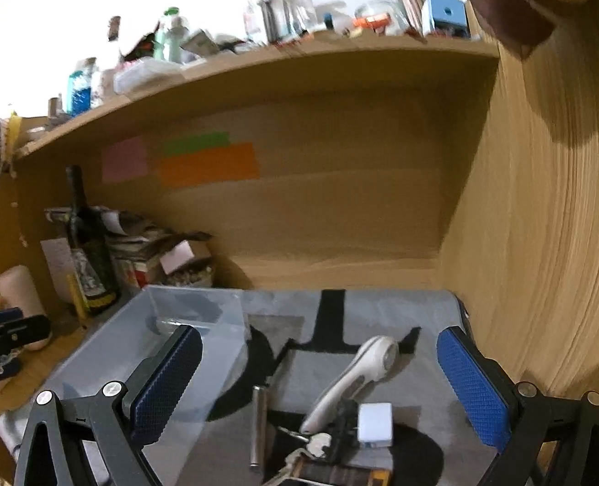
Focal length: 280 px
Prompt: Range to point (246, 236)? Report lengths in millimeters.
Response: Roughly 519mm

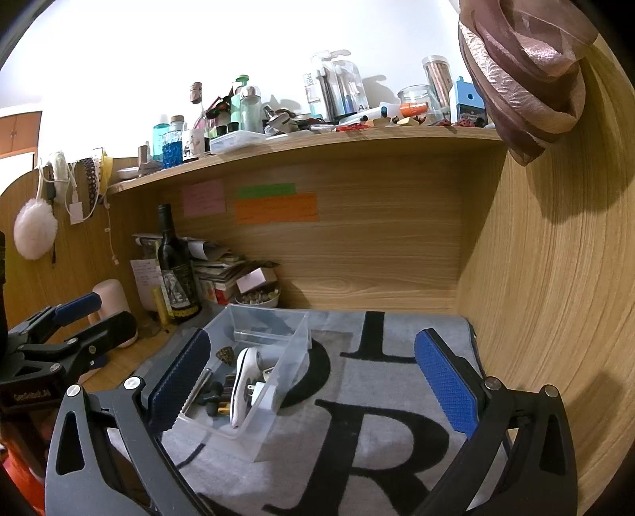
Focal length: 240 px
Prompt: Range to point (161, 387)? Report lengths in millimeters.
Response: Roughly 65mm

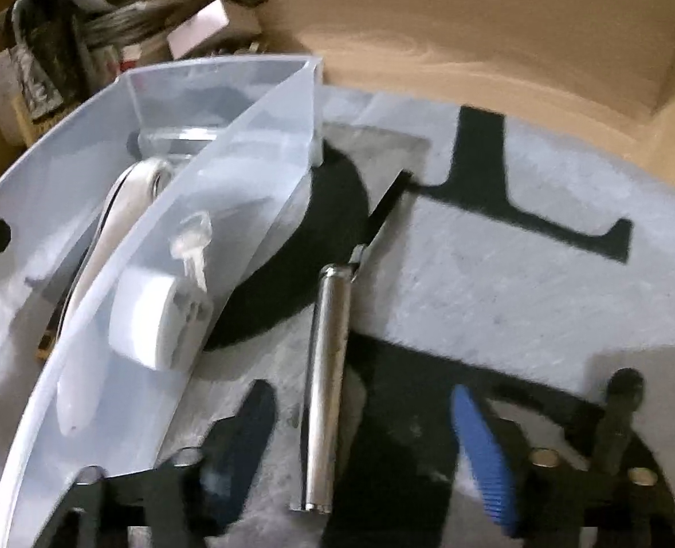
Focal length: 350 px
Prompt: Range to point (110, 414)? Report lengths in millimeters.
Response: Roughly 91mm

